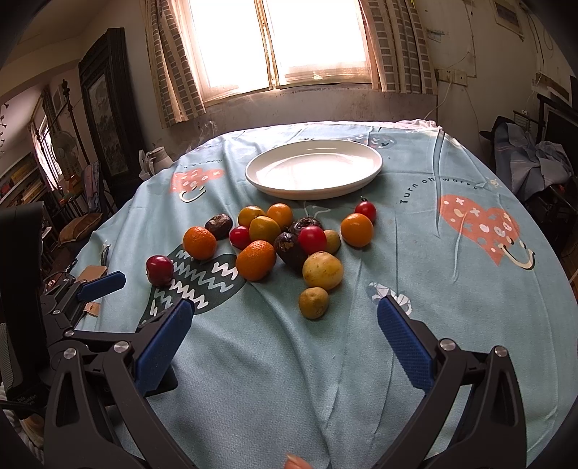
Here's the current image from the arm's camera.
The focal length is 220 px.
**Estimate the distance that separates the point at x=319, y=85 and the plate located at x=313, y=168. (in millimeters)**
My estimate is 901 mm.

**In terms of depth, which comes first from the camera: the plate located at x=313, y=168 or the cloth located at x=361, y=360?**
The closer one is the cloth.

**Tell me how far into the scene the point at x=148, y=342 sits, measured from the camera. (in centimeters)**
I'd estimate 6.6 cm.

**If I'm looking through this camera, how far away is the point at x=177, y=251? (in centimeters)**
Looks like 30.6 cm.

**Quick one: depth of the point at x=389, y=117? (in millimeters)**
It's about 1007 mm away.

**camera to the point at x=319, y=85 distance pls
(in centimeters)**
Somewhere near 99.9 cm.

